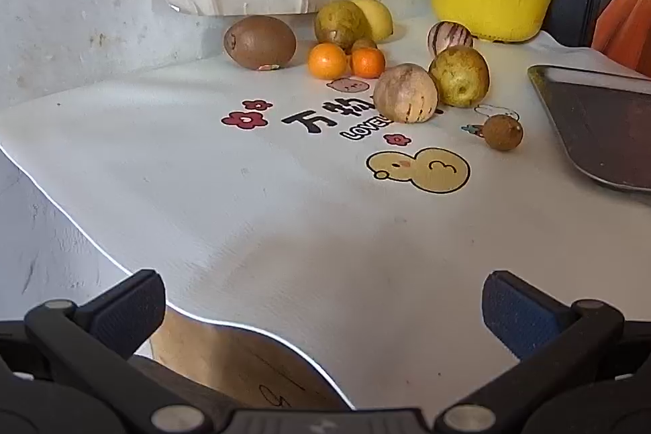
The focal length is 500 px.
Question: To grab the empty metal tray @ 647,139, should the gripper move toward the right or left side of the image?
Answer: Right.

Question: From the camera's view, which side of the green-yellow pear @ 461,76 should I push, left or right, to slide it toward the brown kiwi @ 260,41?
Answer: Right.

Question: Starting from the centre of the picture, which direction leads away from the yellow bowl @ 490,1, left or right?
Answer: Left.

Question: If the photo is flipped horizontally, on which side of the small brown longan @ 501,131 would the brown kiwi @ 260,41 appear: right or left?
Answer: Right.

